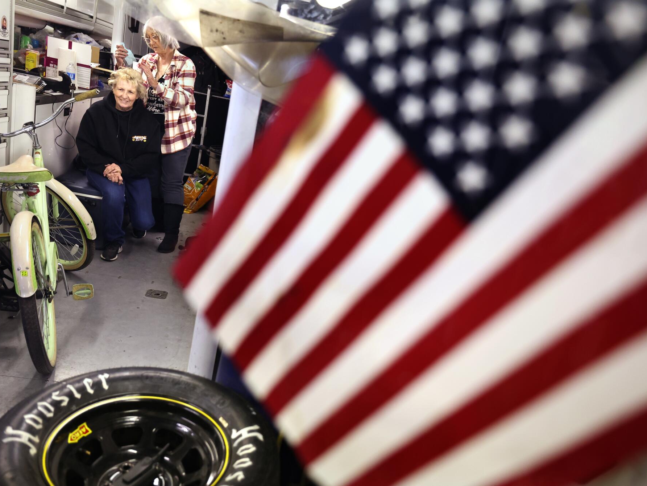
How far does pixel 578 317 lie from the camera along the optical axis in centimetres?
68

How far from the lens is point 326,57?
2.73 feet

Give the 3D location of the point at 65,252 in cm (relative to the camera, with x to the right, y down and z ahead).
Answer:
(-202, 8, 390)

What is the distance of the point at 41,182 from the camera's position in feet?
9.22

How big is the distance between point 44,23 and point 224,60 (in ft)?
15.9

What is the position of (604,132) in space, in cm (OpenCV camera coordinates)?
(37, -14, 65)

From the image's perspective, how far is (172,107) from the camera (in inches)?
160

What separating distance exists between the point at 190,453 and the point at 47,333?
1.52m

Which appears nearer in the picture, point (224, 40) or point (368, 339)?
point (368, 339)

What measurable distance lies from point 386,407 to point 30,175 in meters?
2.62

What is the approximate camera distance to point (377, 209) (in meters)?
0.81

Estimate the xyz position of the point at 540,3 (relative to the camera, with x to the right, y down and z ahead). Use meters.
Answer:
(0.30, -0.33, 0.68)

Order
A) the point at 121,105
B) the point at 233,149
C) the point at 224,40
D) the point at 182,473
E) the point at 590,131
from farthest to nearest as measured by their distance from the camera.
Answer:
the point at 121,105 > the point at 233,149 > the point at 182,473 > the point at 224,40 > the point at 590,131

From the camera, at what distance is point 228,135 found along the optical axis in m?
1.71

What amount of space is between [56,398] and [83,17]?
5139 mm

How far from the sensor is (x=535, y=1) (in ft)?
2.23

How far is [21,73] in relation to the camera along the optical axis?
401 centimetres

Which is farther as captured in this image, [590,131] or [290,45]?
[290,45]

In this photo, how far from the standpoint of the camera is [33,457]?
117cm

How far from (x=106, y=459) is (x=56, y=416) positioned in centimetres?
18

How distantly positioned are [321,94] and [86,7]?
18.0ft

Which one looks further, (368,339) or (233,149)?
(233,149)

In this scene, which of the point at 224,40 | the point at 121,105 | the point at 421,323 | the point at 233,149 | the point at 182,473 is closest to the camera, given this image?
the point at 421,323
